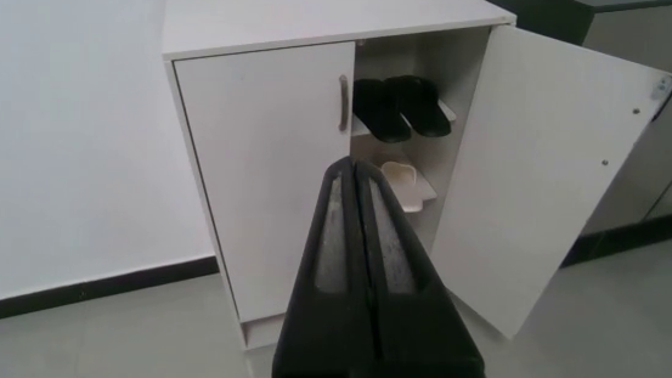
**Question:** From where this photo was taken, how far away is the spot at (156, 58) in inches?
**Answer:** Around 32.6 in.

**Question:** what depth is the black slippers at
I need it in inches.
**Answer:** Around 35.3 in.

